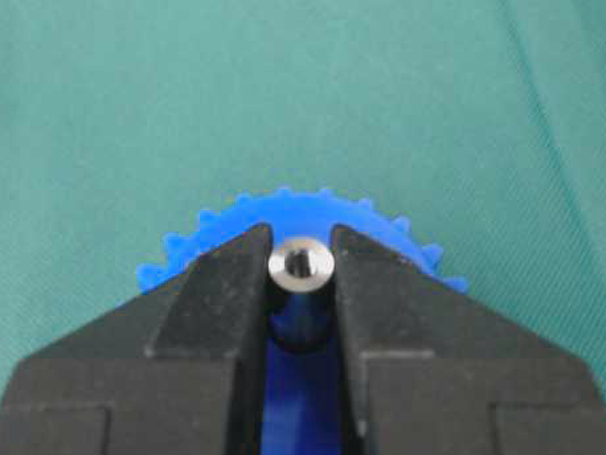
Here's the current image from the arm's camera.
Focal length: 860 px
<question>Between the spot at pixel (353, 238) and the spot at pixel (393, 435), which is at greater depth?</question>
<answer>the spot at pixel (353, 238)</answer>
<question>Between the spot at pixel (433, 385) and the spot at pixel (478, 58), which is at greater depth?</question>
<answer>the spot at pixel (478, 58)</answer>
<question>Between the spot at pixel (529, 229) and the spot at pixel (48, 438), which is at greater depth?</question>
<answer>the spot at pixel (529, 229)</answer>
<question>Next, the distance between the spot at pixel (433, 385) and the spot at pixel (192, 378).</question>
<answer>2.5 cm</answer>
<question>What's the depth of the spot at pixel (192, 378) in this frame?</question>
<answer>9.1 cm</answer>
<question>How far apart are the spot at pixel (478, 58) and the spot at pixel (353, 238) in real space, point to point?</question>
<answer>13.6 cm</answer>
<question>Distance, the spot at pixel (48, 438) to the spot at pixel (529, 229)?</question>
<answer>17.3 cm</answer>
